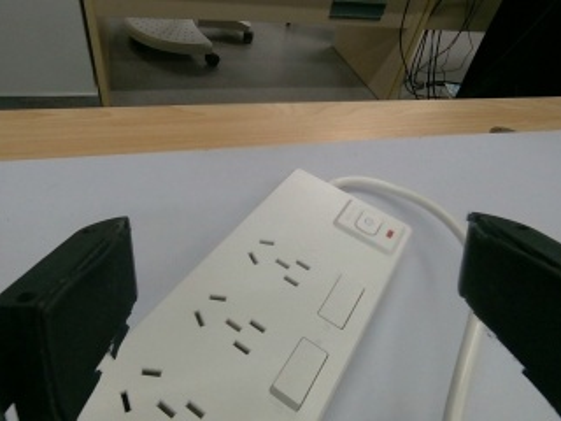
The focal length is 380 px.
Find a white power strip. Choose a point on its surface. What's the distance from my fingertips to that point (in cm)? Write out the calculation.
Where the fingertips would meet: at (292, 232), depth ≈ 11.2 cm
White power strip: at (237, 351), depth ≈ 16.5 cm
Forward = object depth − fingertip depth = 16.5 − 11.2 = 5.3 cm
Right of the fingertips ≈ -1.9 cm
Down from the fingertips ≈ 5.5 cm
Total distance = √(forward² + right² + down²) = √(5.3² + (-1.9)² + 5.5²) = 7.9 cm
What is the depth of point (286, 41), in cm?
205.2
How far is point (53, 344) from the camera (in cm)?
6.0
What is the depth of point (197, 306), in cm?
17.7
